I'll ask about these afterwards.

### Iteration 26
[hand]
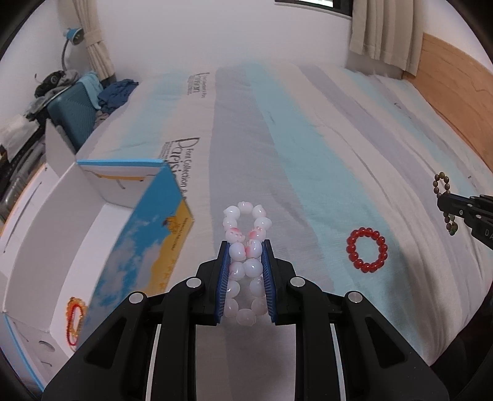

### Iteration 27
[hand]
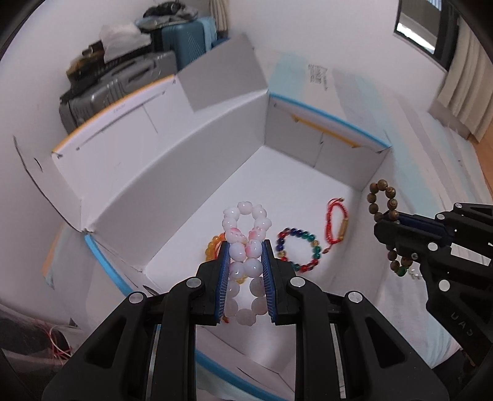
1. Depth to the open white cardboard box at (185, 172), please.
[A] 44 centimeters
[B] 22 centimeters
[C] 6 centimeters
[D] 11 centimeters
B
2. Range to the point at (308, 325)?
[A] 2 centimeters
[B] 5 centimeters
B
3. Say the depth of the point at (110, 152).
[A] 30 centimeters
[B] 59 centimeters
A
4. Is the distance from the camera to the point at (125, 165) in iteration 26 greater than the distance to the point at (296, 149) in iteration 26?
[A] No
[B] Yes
A
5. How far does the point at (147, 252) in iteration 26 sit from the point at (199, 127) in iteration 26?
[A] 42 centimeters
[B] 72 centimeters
A
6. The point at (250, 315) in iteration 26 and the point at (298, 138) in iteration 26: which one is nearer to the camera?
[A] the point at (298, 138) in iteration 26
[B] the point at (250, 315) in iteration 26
B
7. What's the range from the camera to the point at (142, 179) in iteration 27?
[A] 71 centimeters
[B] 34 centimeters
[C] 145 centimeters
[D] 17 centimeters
D
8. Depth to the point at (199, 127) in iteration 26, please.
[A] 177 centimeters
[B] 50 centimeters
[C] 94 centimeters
B
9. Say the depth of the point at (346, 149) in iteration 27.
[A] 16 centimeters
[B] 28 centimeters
B
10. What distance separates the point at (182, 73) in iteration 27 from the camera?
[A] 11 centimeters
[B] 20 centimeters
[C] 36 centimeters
C
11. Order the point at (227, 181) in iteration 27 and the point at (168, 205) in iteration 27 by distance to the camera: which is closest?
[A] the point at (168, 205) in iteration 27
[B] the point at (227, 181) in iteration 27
A
